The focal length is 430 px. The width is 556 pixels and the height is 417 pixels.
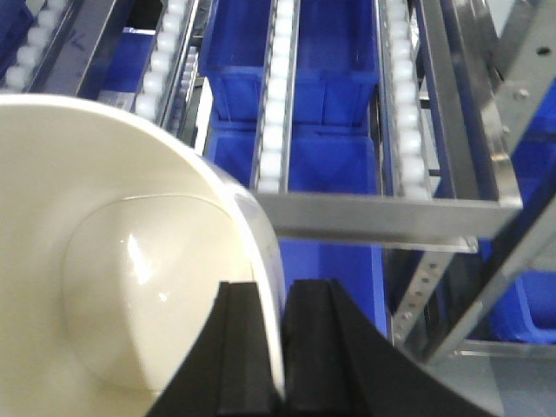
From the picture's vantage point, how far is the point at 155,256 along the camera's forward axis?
0.173 meters

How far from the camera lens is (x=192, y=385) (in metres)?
0.073

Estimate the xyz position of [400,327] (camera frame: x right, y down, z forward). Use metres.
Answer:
(0.230, 0.247, 0.800)

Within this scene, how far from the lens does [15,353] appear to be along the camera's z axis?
151 mm

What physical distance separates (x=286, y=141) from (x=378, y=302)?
0.416 metres

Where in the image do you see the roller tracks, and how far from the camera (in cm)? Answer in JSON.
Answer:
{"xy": [276, 104], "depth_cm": 49.1}

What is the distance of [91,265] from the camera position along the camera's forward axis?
171mm

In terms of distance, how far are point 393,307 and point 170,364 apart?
2.181ft

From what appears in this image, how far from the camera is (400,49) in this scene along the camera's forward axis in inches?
21.12

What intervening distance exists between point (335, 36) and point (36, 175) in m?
0.890

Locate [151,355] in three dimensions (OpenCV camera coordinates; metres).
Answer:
(-0.049, 0.064, 0.170)

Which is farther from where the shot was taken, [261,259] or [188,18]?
[188,18]

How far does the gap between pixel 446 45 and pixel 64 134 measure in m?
0.522

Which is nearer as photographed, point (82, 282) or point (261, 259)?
point (261, 259)

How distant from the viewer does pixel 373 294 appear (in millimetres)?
766

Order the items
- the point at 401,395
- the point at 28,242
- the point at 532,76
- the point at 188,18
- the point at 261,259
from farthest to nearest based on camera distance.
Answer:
the point at 188,18 > the point at 532,76 > the point at 28,242 > the point at 261,259 > the point at 401,395

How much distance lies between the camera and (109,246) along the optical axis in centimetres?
17.3

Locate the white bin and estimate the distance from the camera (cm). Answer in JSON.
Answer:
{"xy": [114, 261], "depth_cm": 17.4}

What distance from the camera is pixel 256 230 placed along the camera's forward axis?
0.111 metres
